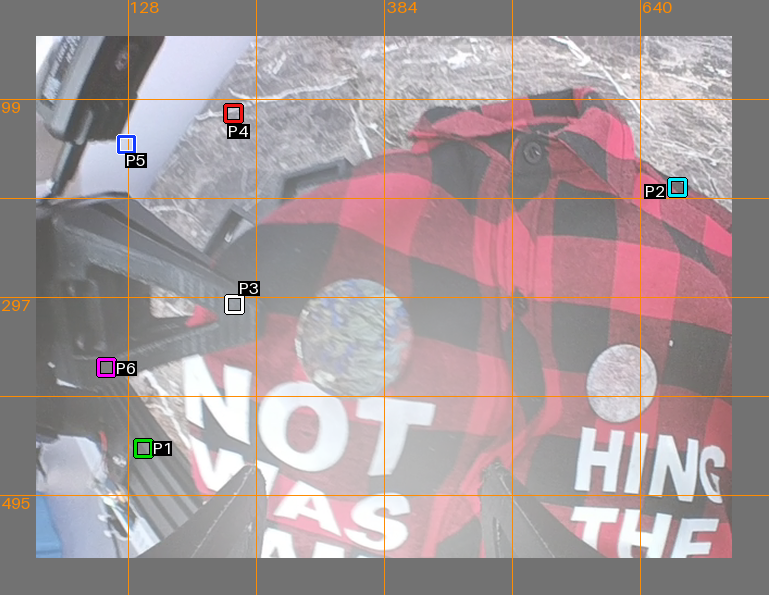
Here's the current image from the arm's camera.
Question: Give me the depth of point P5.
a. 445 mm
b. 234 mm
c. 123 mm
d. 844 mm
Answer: a

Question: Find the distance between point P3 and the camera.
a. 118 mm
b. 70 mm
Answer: a

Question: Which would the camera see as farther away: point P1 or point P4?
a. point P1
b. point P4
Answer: b

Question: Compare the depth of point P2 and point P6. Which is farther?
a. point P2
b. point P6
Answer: a

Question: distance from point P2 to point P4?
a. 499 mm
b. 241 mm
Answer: a

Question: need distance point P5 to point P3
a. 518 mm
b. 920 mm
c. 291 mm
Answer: a

